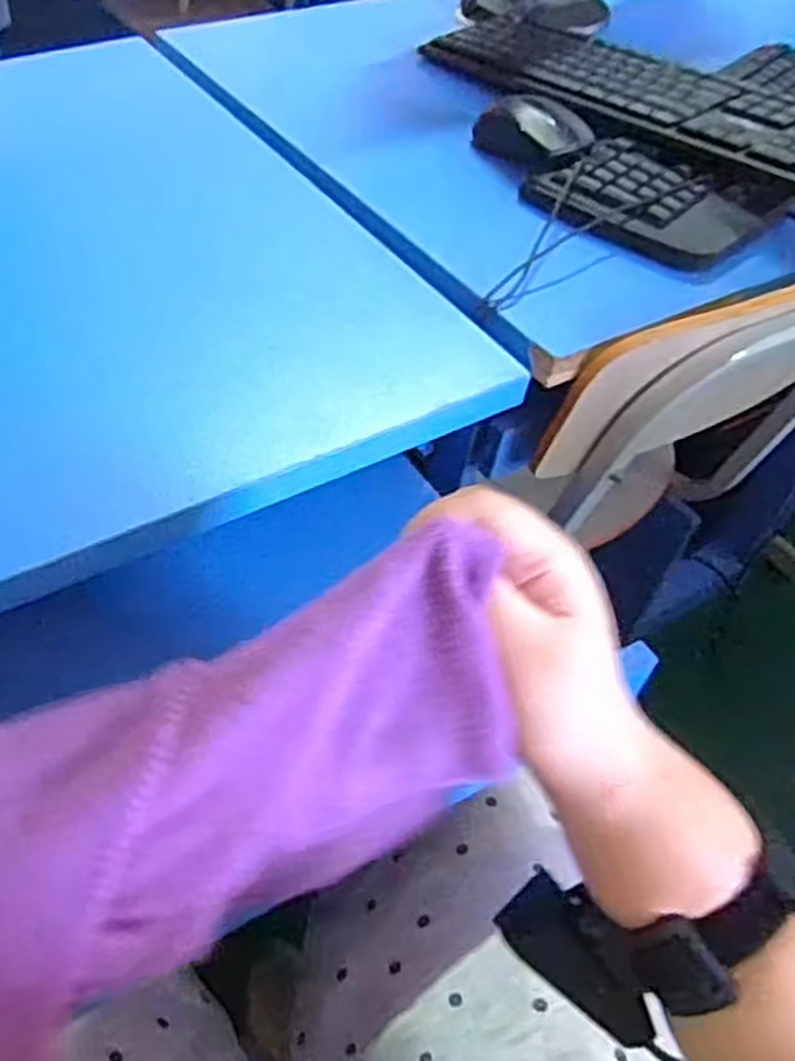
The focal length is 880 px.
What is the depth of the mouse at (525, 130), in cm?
70.2
